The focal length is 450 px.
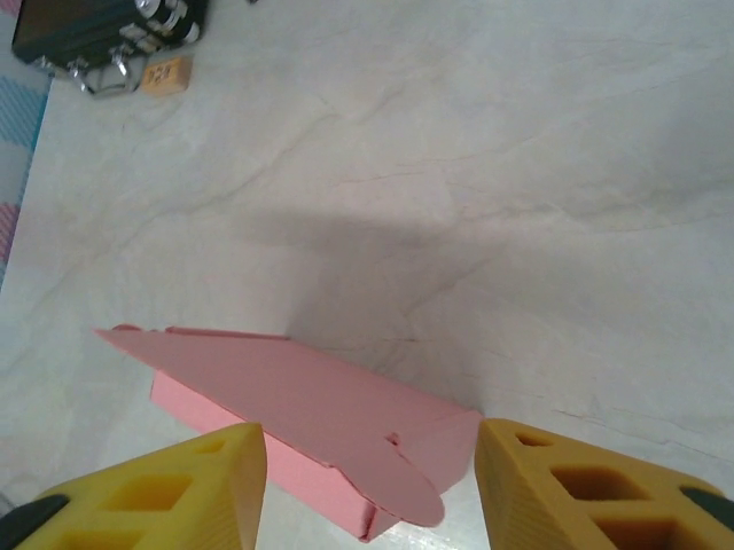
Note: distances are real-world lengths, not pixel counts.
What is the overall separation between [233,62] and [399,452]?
0.395m

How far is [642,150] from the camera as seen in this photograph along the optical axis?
0.231 m

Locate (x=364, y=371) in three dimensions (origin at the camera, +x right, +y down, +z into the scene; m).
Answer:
(0.002, 0.060, 0.285)

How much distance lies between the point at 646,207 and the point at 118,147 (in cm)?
51.9

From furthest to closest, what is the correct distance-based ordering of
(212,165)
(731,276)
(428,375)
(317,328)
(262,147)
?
(212,165) → (262,147) → (317,328) → (428,375) → (731,276)

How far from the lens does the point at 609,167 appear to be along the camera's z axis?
0.781ft

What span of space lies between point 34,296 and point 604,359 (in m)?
0.629

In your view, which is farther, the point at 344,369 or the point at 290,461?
the point at 344,369

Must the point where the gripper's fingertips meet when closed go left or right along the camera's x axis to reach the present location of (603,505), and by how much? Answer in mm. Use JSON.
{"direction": "right", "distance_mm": 30}

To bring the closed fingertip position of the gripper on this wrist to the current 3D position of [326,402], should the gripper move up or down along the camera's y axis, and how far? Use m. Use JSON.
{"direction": "down", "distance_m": 0.021}

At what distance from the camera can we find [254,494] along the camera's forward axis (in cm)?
8.7

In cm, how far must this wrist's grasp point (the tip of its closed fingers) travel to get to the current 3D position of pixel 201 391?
10.9

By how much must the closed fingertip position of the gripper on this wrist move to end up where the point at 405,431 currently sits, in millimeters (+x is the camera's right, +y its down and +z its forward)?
(16, 29, 92)

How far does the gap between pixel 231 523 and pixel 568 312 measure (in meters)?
0.212

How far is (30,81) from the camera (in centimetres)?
66.0

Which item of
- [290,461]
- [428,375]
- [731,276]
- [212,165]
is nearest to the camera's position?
[290,461]

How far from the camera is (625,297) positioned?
22.5cm

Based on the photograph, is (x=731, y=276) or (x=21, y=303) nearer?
(x=731, y=276)

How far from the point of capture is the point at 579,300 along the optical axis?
23.6 cm

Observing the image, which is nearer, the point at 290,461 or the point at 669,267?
the point at 290,461

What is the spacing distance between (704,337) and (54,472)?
581 millimetres

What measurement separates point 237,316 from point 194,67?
0.271 meters

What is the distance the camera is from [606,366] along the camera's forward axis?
22.5 centimetres

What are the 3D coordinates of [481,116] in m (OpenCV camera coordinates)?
(0.075, -0.101, 0.282)

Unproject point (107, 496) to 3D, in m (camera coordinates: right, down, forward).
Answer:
(-0.037, 0.032, 0.065)

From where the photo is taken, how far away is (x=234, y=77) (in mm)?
418

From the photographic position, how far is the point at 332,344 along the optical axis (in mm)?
314
